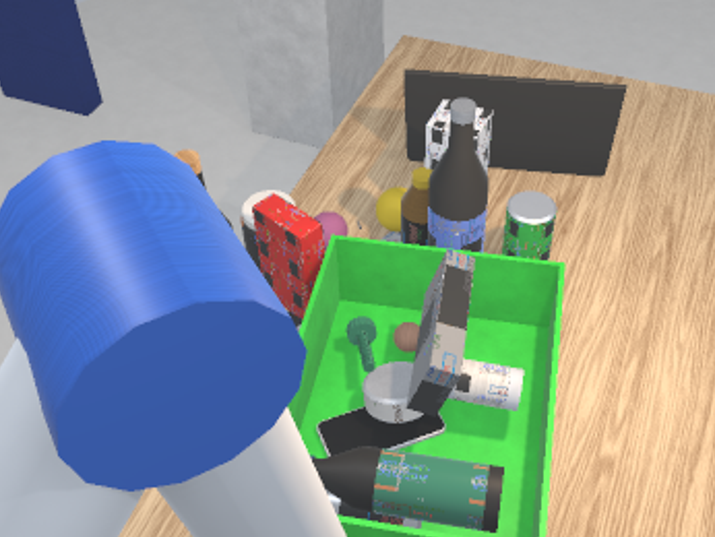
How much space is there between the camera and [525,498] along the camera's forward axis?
103.5cm

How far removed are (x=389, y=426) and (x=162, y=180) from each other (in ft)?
2.494

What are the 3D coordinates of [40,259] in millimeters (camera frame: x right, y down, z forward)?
(-124, -4, 359)

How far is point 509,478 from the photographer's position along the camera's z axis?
105.5 centimetres

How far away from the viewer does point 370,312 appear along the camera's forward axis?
4.080ft

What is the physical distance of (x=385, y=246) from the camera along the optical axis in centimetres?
117.1

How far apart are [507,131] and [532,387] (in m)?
0.429

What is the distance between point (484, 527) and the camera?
2.965 ft

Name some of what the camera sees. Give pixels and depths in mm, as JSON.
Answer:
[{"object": "can", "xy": [530, 226], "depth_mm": 1193}, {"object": "bottle", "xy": [416, 486], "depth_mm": 906}]

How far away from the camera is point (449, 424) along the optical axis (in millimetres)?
1110

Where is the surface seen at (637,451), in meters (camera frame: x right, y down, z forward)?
(0.333, 0.217, 1.079)

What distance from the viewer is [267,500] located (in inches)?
18.34

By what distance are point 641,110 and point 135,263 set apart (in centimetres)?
137.2

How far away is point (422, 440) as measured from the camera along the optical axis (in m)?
1.093
